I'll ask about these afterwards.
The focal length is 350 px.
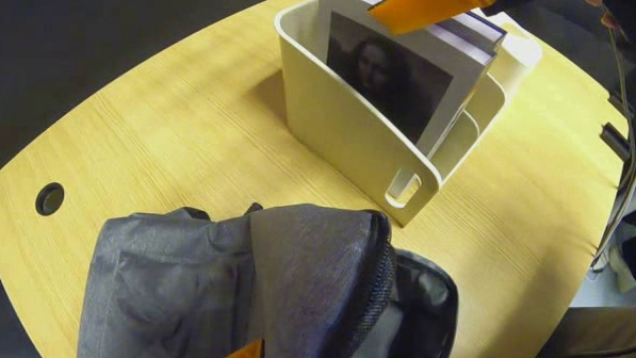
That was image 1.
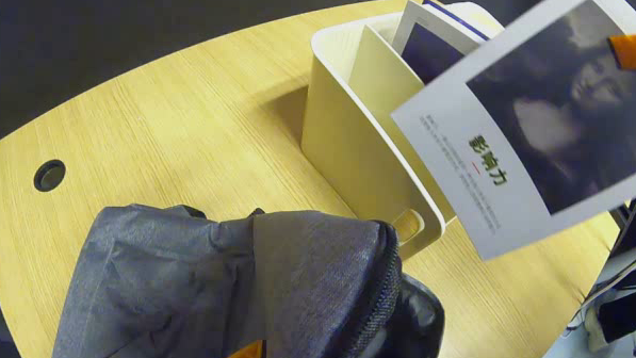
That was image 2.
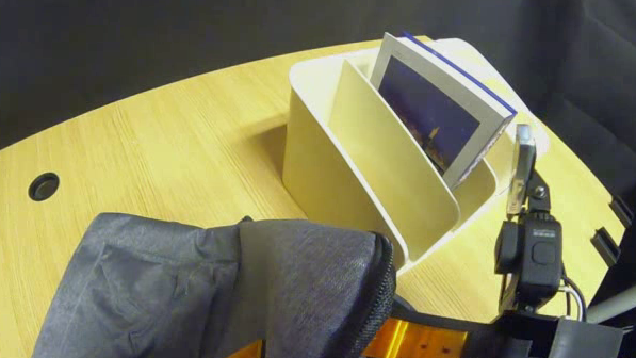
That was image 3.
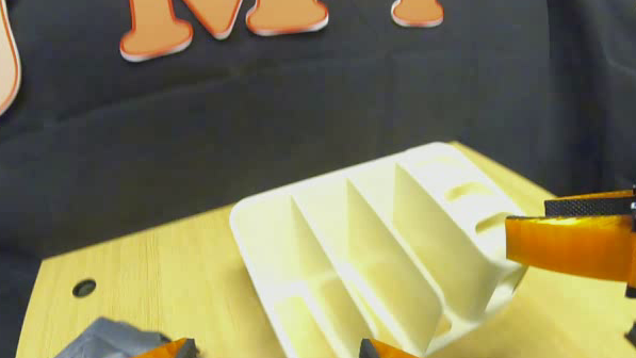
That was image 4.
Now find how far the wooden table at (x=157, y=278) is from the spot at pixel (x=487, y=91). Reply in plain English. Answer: I'd say 0.96 m.
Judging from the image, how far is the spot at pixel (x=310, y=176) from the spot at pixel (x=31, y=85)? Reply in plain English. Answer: I get 0.63 m.
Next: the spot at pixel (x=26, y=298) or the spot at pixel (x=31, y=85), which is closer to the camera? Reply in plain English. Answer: Pretty sure it's the spot at pixel (x=31, y=85).
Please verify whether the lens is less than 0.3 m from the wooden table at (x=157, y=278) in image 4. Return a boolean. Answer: false
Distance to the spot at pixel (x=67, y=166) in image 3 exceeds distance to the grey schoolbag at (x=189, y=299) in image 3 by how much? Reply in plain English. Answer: That's about 0.13 m.
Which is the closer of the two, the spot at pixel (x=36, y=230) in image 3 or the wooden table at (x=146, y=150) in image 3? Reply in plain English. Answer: The spot at pixel (x=36, y=230) in image 3 is nearer.
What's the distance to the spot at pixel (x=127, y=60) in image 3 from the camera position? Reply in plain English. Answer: Its depth is about 0.47 m.
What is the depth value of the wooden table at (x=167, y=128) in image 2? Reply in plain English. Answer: Looks like 0.46 m.
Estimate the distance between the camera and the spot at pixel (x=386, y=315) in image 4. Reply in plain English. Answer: 0.43 m, roughly.
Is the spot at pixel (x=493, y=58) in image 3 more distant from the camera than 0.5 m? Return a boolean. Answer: true
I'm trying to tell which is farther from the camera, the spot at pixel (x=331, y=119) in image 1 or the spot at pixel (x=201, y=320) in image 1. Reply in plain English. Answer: The spot at pixel (x=331, y=119) in image 1.
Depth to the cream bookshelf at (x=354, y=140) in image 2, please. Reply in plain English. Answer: Approximately 0.34 m.
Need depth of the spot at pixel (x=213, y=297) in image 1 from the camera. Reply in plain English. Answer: Roughly 0.31 m from the viewpoint.
